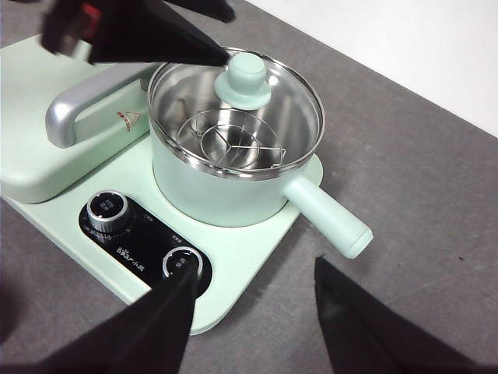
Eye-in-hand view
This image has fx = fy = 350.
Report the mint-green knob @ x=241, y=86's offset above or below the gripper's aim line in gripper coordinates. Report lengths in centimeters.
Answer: Shift 4.6 centimeters up.
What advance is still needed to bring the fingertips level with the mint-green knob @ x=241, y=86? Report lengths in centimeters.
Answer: Roughly 17.9 centimeters.
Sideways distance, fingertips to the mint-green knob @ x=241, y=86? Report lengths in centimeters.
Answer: Approximately 1.1 centimeters to the left.
